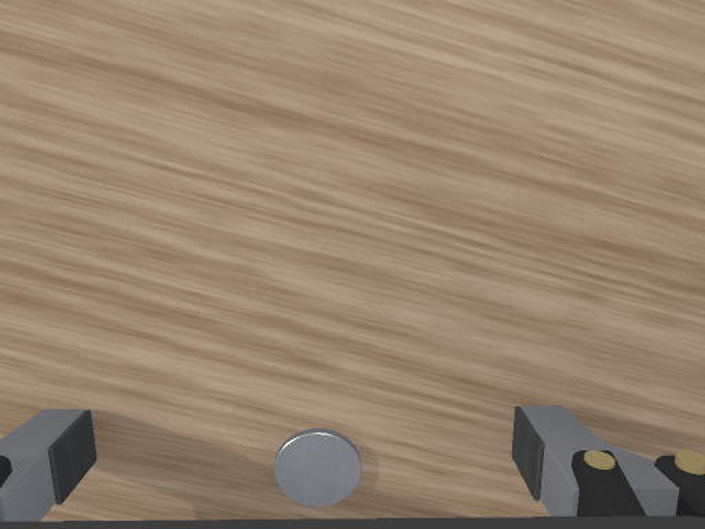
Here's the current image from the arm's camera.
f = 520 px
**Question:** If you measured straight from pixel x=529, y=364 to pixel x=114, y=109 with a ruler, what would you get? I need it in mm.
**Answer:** 95mm

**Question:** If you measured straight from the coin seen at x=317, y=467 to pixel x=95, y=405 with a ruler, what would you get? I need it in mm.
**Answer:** 49mm

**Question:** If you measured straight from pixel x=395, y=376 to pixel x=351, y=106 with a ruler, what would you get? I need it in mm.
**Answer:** 55mm

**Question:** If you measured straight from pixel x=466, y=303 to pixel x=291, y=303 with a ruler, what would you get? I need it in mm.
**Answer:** 35mm

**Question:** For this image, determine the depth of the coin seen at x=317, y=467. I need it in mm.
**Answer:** 112mm

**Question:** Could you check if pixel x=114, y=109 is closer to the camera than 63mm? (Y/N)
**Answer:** N

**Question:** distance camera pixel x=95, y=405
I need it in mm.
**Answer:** 109mm

